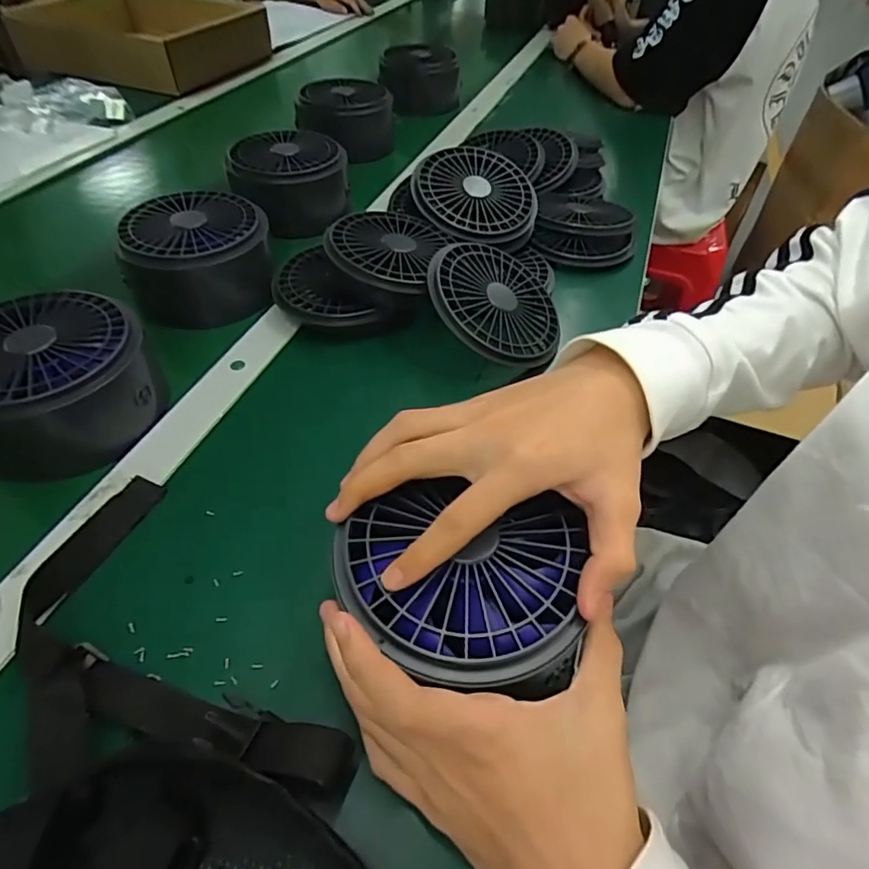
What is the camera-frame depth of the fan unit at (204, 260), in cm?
51.6
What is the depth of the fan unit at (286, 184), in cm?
61.7
